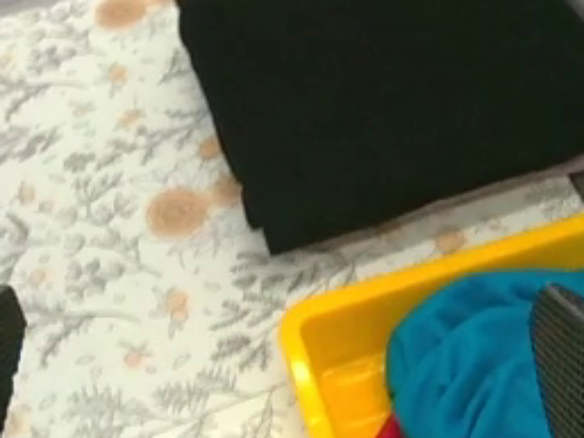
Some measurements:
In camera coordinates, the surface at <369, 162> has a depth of 52.5 centimeters.
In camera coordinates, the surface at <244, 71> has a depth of 57.6 centimeters.
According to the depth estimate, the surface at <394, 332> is 45.9 centimeters from the camera.
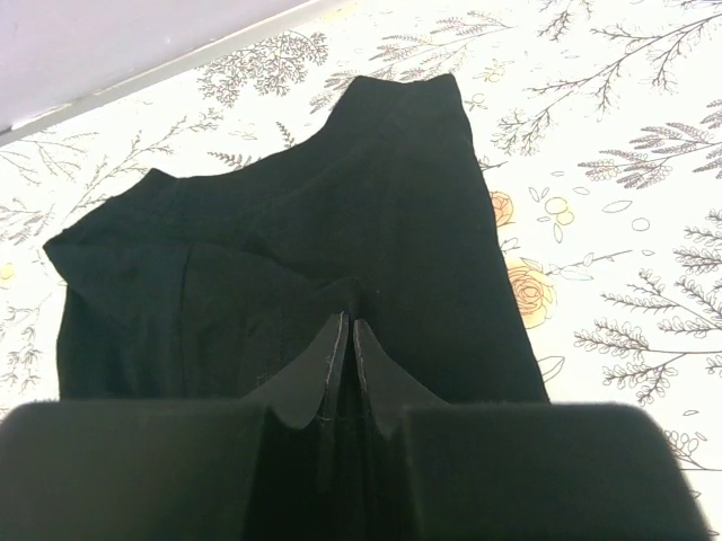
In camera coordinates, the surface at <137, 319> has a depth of 21.4 centimeters.
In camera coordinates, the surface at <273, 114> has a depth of 23.9 centimeters.
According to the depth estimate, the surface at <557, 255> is 18.1 centimeters from the camera.
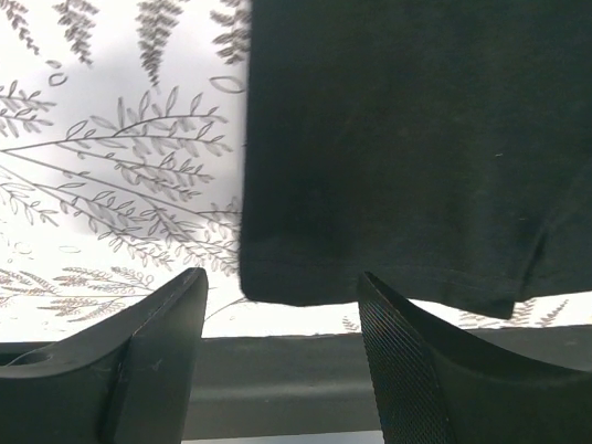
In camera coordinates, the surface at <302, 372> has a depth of 23.9 centimeters.
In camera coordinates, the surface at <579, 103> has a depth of 13.6 centimeters.
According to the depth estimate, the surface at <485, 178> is 15.3 centimeters from the camera.
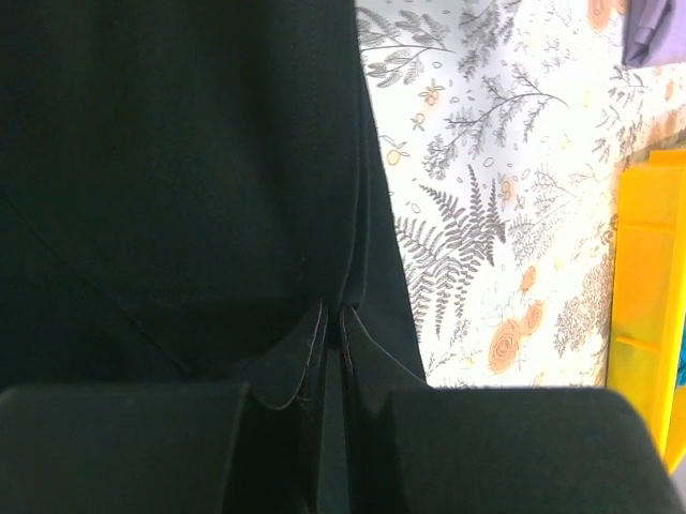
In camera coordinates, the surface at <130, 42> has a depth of 13.5 centimeters.
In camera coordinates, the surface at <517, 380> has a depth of 34.6 centimeters.
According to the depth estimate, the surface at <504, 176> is 28.0 centimeters from the camera.
